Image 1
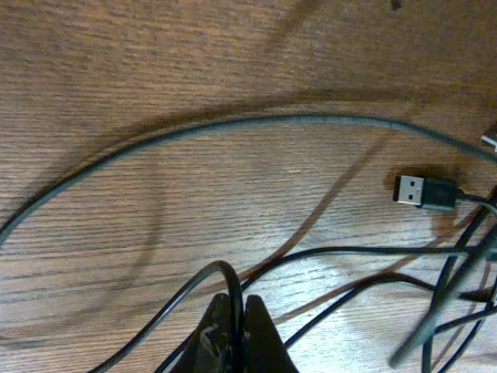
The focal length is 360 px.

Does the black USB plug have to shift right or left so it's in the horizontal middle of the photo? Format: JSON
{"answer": "left"}
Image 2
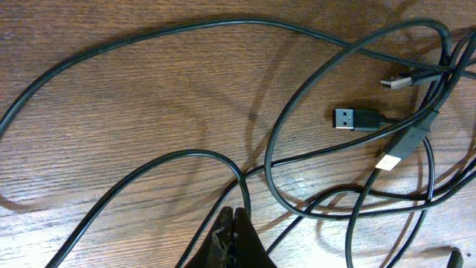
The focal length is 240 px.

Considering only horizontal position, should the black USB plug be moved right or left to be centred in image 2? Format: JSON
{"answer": "left"}
